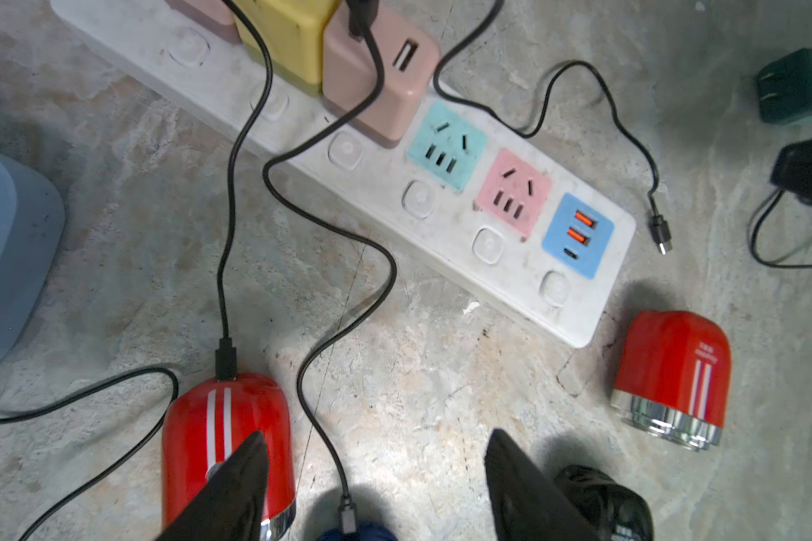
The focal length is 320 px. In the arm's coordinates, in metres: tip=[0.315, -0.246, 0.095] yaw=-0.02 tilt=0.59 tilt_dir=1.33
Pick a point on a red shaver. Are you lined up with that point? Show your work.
Red shaver: at (219, 428)
Spot straight below the gripper: (354, 371)
Gap right in the image ~ -0.059 m
Gap up in the image ~ -0.013 m
Image right, in the arm's axes = (cos(yaw), sin(yaw)) = (cos(-0.02), sin(-0.02)) = (1.000, -0.020)
Image up, in the arm's axes = (-sin(yaw), cos(yaw)) = (0.020, 1.000)
Move = gap right * image right + gap up * image up = -0.059 * (1.000, -0.020) + (-0.013) * (0.020, 1.000) = (-0.059, -0.012) m
Goal = tip + move = (0.315, -0.246) + (-0.059, -0.012) = (0.256, -0.258) m
Length of the move = sqrt((-0.059)**2 + (-0.012)**2) = 0.060 m
Lined up (within 0.02 m)? 0.060 >= 0.02, so no
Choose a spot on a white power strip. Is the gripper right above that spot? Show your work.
White power strip: at (581, 302)
Spot straight below the gripper: (354, 371)
Gap right in the image ~ 0.117 m
Gap up in the image ~ 0.035 m
Image right, in the arm's axes = (cos(yaw), sin(yaw)) = (cos(-0.02), sin(-0.02)) = (1.000, -0.020)
Image up, in the arm's axes = (-sin(yaw), cos(yaw)) = (0.020, 1.000)
Move = gap right * image right + gap up * image up = 0.117 * (1.000, -0.020) + 0.035 * (0.020, 1.000) = (0.118, 0.033) m
Goal = tip + move = (0.315, -0.246) + (0.118, 0.033) = (0.433, -0.213) m
Length of the move = sqrt(0.118**2 + 0.033**2) = 0.123 m
Lined up (within 0.02 m)? 0.123 >= 0.02, so no
